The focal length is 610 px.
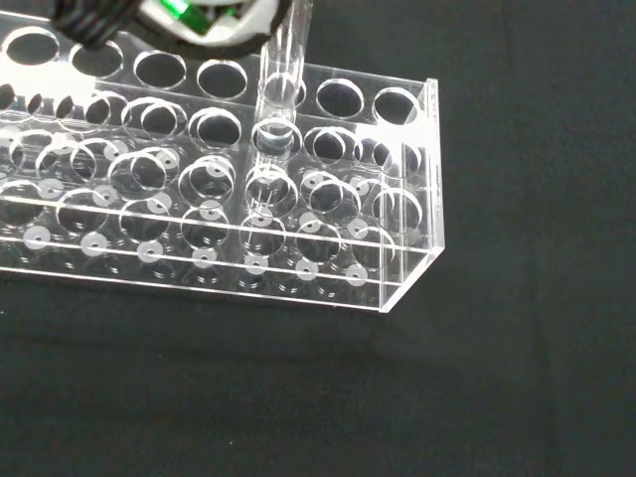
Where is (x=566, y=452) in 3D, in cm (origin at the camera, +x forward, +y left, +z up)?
(27.7, -11.1, -9.7)

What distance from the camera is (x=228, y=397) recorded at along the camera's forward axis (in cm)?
25.9

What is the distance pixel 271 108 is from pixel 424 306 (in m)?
0.119

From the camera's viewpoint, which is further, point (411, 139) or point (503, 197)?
point (503, 197)

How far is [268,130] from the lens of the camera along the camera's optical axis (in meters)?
0.262

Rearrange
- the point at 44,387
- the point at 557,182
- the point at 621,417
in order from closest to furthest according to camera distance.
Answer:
1. the point at 44,387
2. the point at 621,417
3. the point at 557,182

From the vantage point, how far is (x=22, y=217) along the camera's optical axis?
260 millimetres

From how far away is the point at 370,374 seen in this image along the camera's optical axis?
0.902 feet

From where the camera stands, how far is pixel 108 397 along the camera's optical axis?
250 millimetres

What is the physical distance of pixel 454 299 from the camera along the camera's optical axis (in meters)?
0.299

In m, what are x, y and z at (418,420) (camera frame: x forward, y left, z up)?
(0.270, -0.043, -0.081)

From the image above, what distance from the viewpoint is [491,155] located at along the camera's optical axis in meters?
0.341

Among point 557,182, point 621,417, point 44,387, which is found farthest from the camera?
point 557,182

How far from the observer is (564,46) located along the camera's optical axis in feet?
1.279

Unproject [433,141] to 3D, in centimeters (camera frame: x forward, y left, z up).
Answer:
(25.1, -4.7, 4.1)

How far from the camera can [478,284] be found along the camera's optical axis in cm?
30.5

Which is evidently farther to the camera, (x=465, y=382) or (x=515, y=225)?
(x=515, y=225)

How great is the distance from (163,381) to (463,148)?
201 mm

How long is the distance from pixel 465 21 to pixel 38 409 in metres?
0.320

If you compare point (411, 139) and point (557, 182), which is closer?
point (411, 139)

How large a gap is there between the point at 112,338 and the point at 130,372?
17mm

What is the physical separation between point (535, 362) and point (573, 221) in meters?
0.087

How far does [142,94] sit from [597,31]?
299 millimetres
